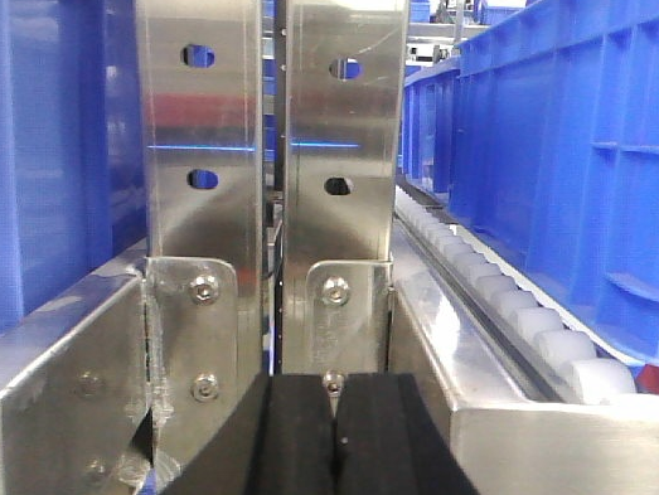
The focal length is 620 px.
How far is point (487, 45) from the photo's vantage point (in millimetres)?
451

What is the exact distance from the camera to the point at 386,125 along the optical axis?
25.0 cm

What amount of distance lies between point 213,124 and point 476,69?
306 millimetres

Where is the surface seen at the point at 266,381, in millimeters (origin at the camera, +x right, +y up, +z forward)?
(-10, -22, 103)

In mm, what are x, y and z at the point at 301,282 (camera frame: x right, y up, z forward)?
(-12, -15, 263)

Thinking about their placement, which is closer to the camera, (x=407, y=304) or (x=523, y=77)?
(x=407, y=304)

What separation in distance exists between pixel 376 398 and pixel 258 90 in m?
0.170

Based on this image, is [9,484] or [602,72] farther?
[602,72]

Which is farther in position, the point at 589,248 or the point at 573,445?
the point at 589,248

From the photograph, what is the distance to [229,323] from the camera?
0.265m

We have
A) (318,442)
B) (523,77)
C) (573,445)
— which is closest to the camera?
(318,442)

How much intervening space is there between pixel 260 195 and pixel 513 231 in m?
0.229

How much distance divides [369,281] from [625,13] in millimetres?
144

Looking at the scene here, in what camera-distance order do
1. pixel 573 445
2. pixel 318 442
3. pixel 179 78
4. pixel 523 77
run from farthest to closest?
pixel 523 77, pixel 179 78, pixel 573 445, pixel 318 442

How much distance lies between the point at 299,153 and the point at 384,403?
0.173 meters

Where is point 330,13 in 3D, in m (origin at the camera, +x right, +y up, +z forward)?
(0.000, 0.087, 0.230)

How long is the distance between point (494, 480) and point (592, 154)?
160mm

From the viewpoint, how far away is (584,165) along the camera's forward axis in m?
0.277

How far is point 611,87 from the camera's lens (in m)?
0.253

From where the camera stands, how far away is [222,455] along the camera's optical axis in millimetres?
83

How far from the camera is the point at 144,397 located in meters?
0.271

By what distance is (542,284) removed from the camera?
376mm

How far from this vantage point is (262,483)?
78 mm
